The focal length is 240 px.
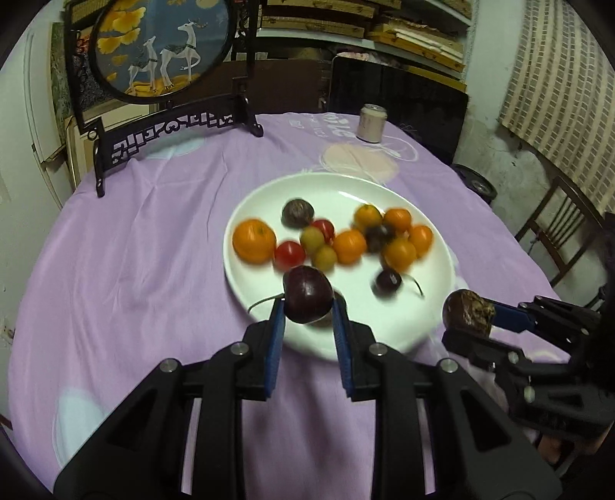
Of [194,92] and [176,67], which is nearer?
[176,67]

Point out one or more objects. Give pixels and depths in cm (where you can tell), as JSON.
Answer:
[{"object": "plate", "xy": [346, 189], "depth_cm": 33.1}, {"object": "chair", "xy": [557, 227]}, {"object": "smooth dark purple fruit", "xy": [307, 294], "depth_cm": 11.0}, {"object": "lilac cloth", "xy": [134, 250], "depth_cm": 23.5}, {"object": "can", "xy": [371, 123], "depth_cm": 49.2}, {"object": "stem", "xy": [418, 286], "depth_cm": 23.9}]

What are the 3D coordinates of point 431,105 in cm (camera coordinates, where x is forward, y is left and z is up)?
(109.7, -74.1, 82.9)

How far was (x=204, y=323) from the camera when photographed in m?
0.195

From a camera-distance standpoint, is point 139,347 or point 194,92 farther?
point 194,92

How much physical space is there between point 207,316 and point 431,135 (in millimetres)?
1549

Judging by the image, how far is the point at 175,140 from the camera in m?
0.441

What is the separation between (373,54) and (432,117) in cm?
52.7

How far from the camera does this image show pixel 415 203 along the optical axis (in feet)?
1.180

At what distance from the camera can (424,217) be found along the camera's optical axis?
0.288 meters

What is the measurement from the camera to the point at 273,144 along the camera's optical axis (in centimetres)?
46.6

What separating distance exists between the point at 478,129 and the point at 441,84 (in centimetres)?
41.5

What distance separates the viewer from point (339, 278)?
0.243m

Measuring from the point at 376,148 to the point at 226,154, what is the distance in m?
0.328

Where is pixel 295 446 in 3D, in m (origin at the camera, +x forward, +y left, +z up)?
(0.131, 0.010, -0.154)

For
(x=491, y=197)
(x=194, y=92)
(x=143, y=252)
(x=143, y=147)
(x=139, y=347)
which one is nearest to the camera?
(x=139, y=347)

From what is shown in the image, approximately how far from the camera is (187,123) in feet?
1.397

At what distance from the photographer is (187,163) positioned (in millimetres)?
391
